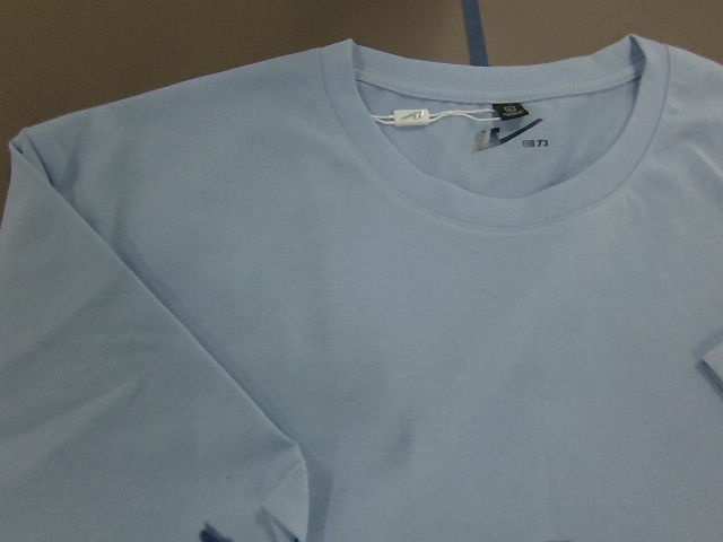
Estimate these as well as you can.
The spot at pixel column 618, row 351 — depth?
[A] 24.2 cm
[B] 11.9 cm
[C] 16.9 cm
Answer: [A] 24.2 cm
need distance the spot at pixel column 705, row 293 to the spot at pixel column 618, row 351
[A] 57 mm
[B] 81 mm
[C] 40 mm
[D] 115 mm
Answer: [A] 57 mm
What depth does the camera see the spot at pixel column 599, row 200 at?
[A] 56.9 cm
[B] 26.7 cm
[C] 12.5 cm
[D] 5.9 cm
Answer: [B] 26.7 cm
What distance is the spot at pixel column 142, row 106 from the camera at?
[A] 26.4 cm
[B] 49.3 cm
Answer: [A] 26.4 cm
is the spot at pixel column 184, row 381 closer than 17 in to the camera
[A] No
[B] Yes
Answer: [B] Yes
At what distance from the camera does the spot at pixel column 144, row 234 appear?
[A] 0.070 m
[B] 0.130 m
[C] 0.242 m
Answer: [C] 0.242 m
